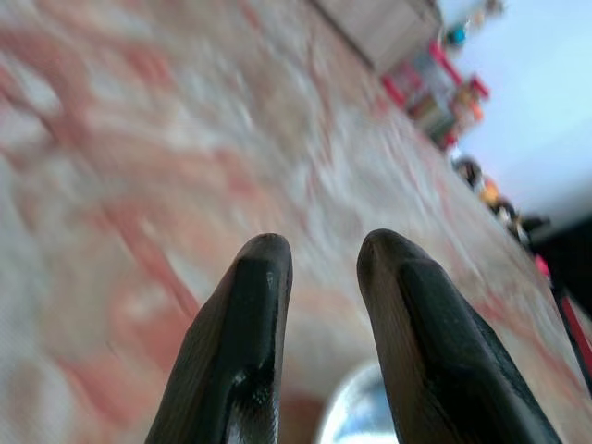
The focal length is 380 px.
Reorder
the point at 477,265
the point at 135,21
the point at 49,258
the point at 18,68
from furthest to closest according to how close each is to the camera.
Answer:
the point at 477,265 > the point at 135,21 > the point at 18,68 > the point at 49,258

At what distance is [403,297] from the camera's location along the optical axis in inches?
2.68

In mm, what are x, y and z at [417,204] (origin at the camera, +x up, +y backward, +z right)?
(24, -518, 167)

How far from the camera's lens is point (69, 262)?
167 millimetres

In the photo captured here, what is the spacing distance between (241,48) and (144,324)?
0.339 meters

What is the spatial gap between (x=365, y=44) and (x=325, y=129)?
630 mm

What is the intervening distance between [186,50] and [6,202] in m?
0.225

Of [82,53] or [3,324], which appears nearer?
[3,324]

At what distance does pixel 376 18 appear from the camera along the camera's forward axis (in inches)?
36.02

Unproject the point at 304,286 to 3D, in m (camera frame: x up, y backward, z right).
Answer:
(-0.045, -0.263, 0.005)

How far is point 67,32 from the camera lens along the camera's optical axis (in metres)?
0.247

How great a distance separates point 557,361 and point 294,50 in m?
0.614

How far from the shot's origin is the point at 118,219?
0.195 metres

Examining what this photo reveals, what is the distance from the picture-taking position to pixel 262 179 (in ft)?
0.984

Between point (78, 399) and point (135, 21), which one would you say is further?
point (135, 21)

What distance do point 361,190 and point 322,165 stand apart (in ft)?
0.191

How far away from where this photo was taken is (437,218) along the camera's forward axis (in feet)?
1.791

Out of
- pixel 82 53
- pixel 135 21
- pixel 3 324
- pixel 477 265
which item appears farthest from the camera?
pixel 477 265

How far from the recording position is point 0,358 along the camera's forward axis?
133 millimetres

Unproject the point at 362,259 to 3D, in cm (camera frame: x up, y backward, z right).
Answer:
(-1.0, -10.4, 1.8)

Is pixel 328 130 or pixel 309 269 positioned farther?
pixel 328 130

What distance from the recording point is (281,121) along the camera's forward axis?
1.245 ft

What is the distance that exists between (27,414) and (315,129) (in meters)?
0.361
